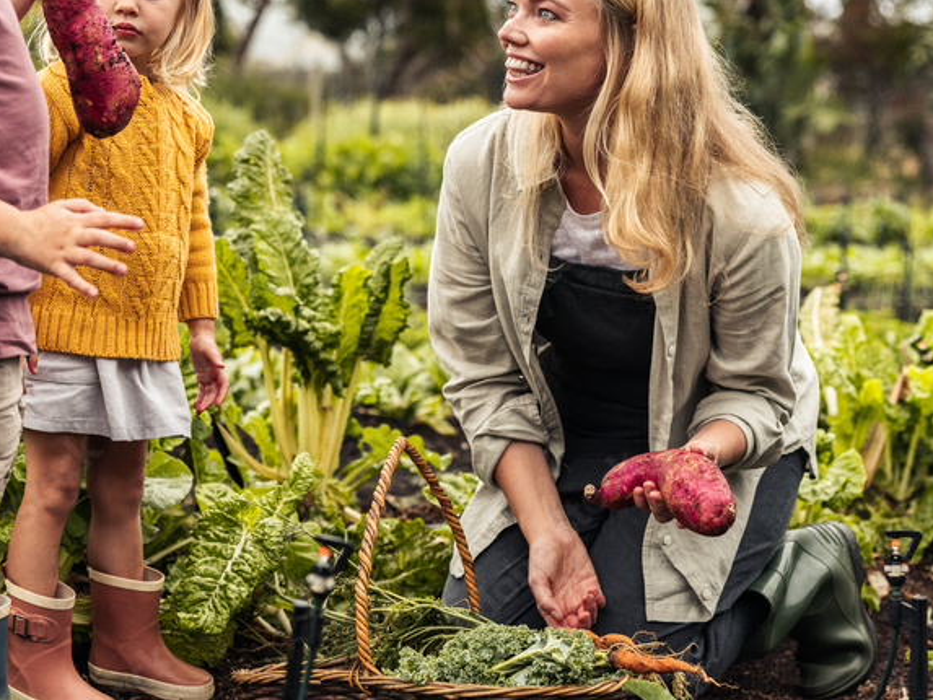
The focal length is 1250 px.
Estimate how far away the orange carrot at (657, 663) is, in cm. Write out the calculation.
Endpoints: (608, 655), (707, 676)
Physical size ≈ 15.0 cm
Apparent size = sqrt((707 - 608)^2 + (676 - 655)^2) = 101 px
Depth = focal length * physical size / apparent size = 1250 * 15.0 / 101 = 185.6 cm
